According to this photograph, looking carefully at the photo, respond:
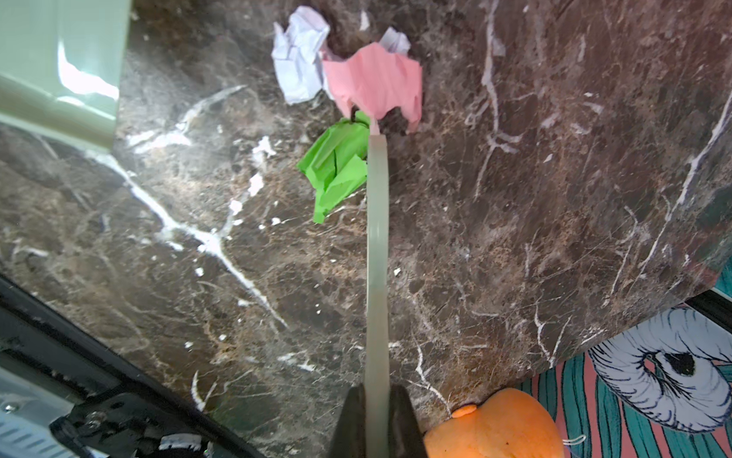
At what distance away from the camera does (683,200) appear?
0.32m

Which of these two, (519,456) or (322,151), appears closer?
(322,151)

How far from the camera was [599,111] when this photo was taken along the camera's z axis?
235 millimetres

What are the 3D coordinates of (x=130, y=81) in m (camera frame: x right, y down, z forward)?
(-0.120, -0.070, 0.154)

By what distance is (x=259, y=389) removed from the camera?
29.5 centimetres

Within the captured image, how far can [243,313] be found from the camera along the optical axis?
24.4cm

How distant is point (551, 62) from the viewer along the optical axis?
8.09 inches

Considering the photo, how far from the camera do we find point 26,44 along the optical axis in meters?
0.12

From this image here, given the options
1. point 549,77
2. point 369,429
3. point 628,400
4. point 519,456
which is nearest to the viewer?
point 369,429

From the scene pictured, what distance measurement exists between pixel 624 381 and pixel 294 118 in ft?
2.05

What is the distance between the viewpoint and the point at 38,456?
0.26m

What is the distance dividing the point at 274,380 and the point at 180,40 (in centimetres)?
27.1

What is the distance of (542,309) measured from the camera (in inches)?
14.09

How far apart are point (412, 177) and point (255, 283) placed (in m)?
0.14

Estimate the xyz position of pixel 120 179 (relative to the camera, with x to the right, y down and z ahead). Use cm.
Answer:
(-14.3, -2.7, 17.5)

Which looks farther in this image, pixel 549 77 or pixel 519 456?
pixel 519 456

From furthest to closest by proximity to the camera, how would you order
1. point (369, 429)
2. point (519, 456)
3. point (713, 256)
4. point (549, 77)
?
point (713, 256) → point (519, 456) → point (549, 77) → point (369, 429)

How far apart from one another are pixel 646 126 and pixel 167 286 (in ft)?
1.36

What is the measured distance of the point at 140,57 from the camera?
151mm

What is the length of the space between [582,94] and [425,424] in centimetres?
43.0

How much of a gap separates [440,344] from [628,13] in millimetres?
315

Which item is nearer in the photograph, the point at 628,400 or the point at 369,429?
the point at 369,429

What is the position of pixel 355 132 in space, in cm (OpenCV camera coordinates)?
(-0.6, -5.5, 18.1)
